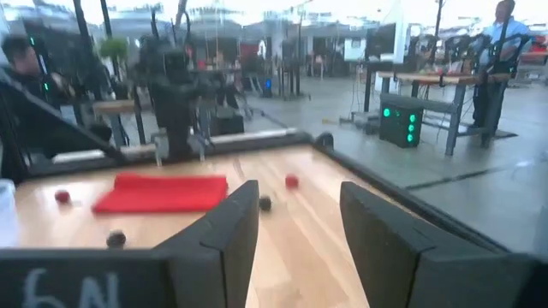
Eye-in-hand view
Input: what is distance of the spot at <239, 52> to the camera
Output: 4.127 m.
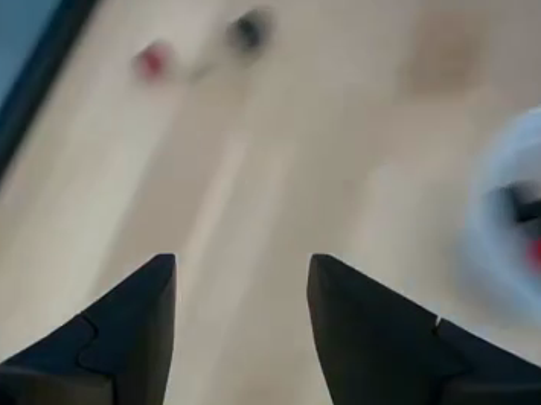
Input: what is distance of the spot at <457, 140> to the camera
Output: 0.326 m.
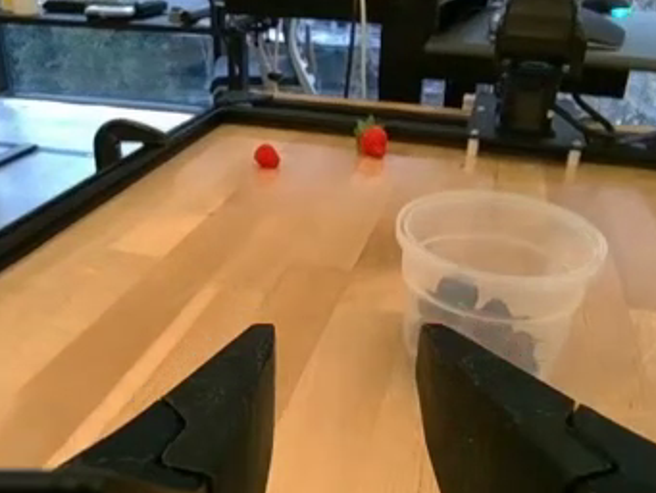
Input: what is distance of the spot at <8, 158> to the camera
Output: 2.549 m.
